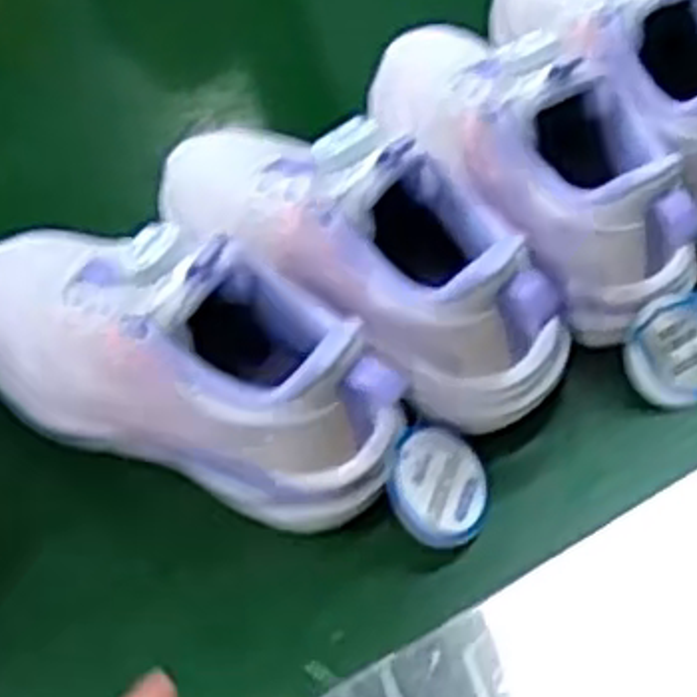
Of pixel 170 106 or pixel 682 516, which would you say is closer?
pixel 682 516

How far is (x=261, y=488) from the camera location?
507mm

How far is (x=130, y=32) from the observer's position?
2.365 feet

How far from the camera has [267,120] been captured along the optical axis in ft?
2.277

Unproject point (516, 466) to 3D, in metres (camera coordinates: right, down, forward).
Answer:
(0.073, 0.051, 0.524)

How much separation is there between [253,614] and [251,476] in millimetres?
57

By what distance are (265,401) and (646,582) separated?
0.163 meters

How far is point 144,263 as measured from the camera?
47.5 cm

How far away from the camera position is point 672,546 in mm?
470

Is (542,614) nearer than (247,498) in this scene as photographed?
Yes

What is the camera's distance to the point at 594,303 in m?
0.532

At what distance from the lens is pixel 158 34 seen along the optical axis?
2.362 feet

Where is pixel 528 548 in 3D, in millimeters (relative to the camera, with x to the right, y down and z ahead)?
(75, 83, 501)

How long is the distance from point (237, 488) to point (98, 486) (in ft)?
0.239

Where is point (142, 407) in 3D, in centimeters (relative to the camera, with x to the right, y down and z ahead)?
(-8.5, 2.4, 51.4)

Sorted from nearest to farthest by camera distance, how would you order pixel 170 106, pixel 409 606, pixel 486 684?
pixel 486 684
pixel 409 606
pixel 170 106

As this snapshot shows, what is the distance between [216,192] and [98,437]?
0.415 feet

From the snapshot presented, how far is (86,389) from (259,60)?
26.3 cm

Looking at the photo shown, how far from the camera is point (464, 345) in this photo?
1.668 feet

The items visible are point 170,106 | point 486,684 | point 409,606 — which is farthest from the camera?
point 170,106

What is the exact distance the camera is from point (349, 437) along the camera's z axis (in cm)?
48.1
